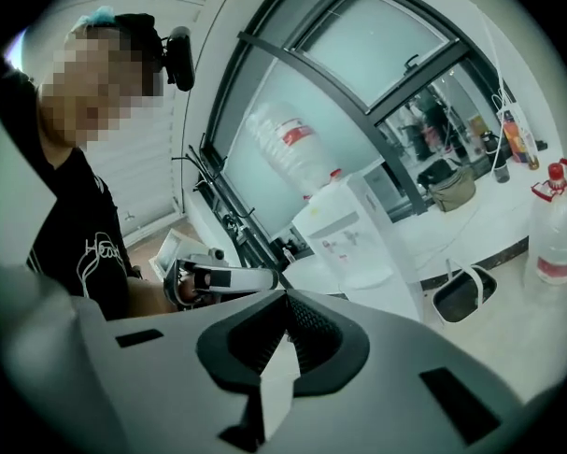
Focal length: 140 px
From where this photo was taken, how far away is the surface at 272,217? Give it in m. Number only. 1.784
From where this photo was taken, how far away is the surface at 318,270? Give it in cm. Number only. 113.4
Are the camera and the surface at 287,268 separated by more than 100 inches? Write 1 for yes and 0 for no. 0
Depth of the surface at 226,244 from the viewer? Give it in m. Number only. 2.669
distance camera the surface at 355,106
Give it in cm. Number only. 62.4
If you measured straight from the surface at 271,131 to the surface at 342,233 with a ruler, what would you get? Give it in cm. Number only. 51.2
